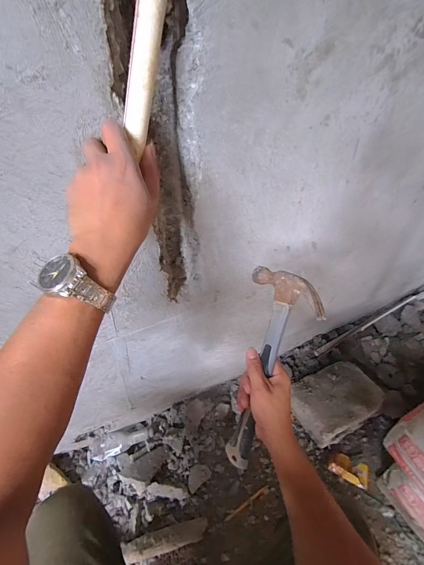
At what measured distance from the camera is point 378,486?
0.78m

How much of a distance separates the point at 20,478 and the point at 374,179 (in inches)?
26.86

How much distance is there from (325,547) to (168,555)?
57.2 centimetres

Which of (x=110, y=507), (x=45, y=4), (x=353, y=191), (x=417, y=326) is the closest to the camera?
(x=45, y=4)

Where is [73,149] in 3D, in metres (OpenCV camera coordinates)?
(-0.147, -0.142, 0.289)

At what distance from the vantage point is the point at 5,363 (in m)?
0.22

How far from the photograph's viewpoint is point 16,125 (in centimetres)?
25.5

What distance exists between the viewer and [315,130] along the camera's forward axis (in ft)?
1.32

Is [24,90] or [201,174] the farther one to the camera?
[201,174]

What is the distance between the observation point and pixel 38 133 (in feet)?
0.88

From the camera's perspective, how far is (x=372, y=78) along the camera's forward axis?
0.38 metres

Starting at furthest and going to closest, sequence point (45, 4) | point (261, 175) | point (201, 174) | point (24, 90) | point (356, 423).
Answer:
point (356, 423), point (261, 175), point (201, 174), point (24, 90), point (45, 4)

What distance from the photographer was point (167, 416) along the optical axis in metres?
0.92

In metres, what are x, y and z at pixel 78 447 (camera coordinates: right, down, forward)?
(-0.412, 0.509, 0.835)

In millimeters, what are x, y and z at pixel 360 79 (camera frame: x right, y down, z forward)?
(204, -278, 372)

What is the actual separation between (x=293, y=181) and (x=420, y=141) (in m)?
0.29

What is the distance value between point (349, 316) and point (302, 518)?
2.940 ft

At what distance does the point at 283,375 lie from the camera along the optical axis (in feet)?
1.38

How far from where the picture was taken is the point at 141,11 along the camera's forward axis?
23.6cm

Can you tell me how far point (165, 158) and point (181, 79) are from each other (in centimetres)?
10.4

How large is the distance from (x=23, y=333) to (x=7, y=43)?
0.23 meters

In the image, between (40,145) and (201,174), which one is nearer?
(40,145)

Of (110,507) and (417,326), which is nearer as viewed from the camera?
(110,507)
